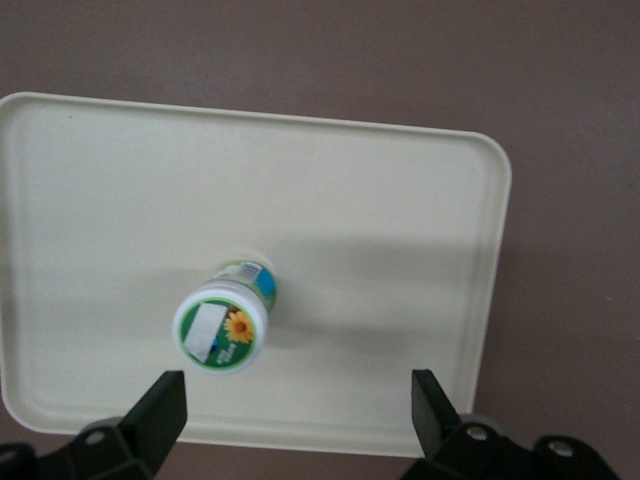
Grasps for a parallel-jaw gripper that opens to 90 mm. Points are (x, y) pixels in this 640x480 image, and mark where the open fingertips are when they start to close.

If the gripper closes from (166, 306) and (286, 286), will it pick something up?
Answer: Yes

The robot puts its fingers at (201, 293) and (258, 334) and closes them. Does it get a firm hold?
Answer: No

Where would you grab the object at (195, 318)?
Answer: [[179, 284], [280, 343]]

